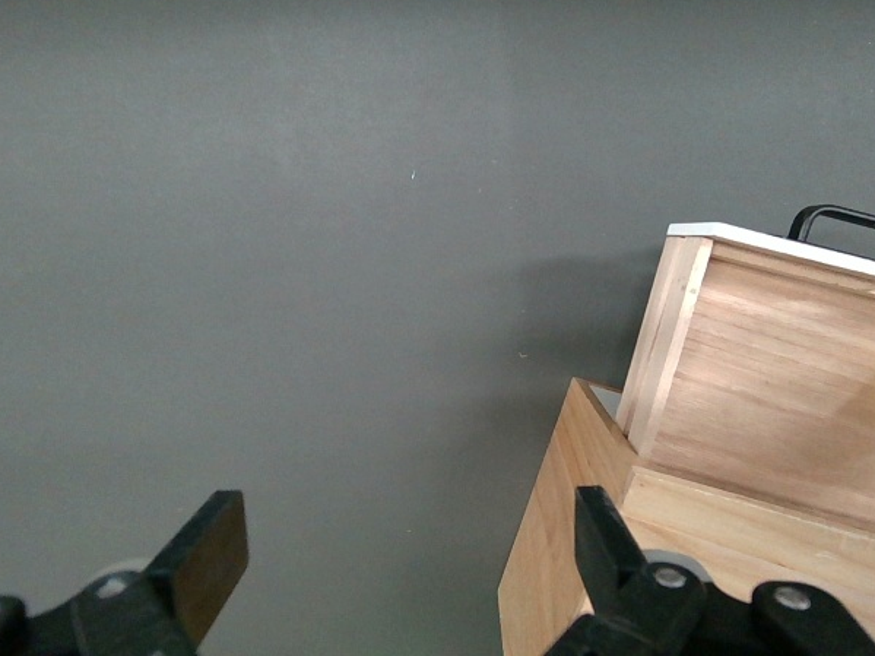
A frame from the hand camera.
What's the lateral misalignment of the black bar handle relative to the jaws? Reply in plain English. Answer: Measured sideways from the fingers, the position of the black bar handle is 26.3cm to the right.
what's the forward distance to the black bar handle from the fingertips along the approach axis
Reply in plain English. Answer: Depth-wise, along the approach, the black bar handle lies in front of the fingers by 24.0cm.
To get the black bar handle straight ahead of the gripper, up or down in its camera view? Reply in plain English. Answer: In image space, the end effector points at the black bar handle after moving up.
